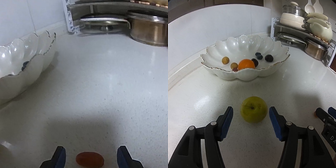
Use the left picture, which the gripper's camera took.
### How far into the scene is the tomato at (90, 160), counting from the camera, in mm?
about 119 millimeters

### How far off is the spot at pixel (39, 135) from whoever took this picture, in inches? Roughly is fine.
about 7 inches

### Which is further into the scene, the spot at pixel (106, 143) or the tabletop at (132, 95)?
the tabletop at (132, 95)

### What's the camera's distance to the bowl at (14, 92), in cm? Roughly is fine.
about 21 centimeters

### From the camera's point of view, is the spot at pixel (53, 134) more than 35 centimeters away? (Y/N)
N

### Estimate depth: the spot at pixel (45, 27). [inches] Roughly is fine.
about 19 inches

